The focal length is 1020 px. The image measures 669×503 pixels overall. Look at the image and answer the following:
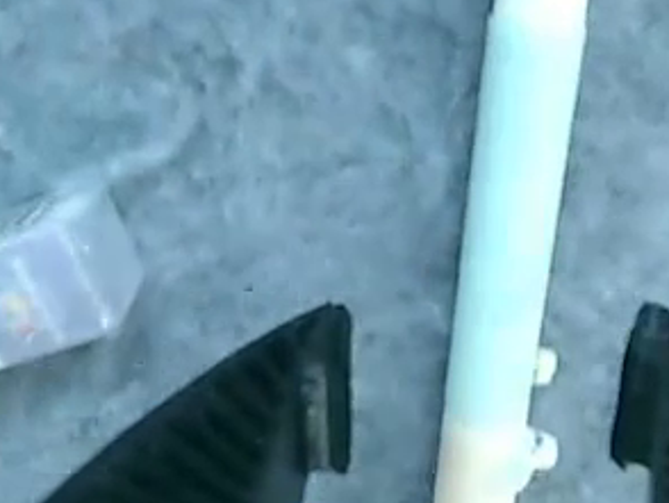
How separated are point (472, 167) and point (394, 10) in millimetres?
23

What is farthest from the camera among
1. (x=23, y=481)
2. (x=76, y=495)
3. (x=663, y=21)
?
(x=23, y=481)

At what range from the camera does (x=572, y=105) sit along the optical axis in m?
0.131

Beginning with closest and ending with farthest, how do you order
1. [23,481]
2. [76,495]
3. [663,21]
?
[76,495]
[663,21]
[23,481]

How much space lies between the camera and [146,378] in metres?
0.158

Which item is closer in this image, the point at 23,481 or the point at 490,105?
the point at 490,105

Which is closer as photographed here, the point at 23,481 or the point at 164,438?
the point at 164,438

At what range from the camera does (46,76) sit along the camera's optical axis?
138 millimetres

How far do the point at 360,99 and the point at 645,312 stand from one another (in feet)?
0.153

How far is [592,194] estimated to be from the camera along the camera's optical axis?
13.8 cm

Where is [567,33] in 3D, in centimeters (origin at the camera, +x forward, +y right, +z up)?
(12.2, 2.9, 2.7)

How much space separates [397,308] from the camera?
149mm

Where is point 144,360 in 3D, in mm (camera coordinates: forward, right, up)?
(157, -28, -16)

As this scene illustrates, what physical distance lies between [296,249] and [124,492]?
2.09 inches

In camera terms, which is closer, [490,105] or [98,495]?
[98,495]

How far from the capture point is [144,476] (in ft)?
0.335

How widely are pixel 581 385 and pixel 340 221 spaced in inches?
1.73

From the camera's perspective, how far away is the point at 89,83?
0.453ft

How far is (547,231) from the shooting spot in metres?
0.135

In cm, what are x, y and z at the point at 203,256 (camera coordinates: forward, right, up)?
(14.8, -1.8, -0.1)

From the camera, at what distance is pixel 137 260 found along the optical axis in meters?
0.149

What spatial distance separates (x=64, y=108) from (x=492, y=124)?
0.188 feet
